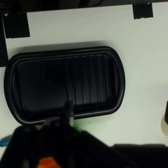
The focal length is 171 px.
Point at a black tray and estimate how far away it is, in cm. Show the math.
Pixel: (43, 84)
Endpoints: (4, 91), (125, 81)
Apparent size = √((125 - 4)² + (91 - 81)²) = 121 px
True size ≈ 26.3 cm
Distance from the camera = focal length × true size / apparent size = 171 × 26.3 / 121 = 37.2 cm
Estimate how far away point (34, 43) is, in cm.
36.9
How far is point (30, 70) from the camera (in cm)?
37.1
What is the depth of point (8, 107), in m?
0.358
